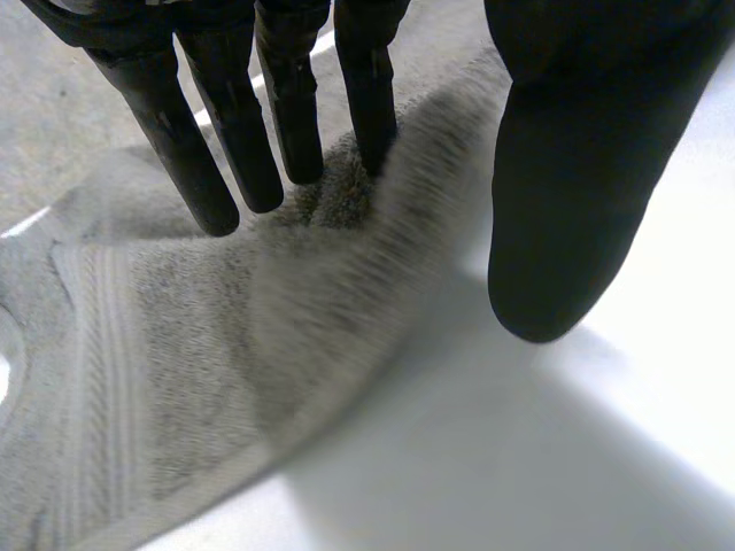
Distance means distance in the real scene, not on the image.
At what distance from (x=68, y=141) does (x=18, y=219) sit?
12.3cm

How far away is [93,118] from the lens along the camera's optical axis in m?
0.591

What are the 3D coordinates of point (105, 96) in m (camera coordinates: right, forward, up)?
(-0.347, 0.589, 0.241)

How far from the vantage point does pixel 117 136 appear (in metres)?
0.612

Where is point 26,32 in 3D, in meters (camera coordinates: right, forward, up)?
(-0.404, 0.530, 0.292)

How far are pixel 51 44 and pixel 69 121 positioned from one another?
8.8cm

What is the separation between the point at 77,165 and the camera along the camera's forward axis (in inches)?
23.71

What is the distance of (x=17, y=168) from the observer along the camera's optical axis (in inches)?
22.55

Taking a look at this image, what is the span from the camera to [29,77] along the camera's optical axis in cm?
54.6

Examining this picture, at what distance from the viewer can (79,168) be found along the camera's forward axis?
60.5 cm

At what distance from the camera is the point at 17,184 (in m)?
0.579

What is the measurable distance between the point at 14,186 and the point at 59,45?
0.187 meters

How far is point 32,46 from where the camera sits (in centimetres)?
53.6

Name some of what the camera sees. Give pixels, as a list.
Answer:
- towel (173, 379)
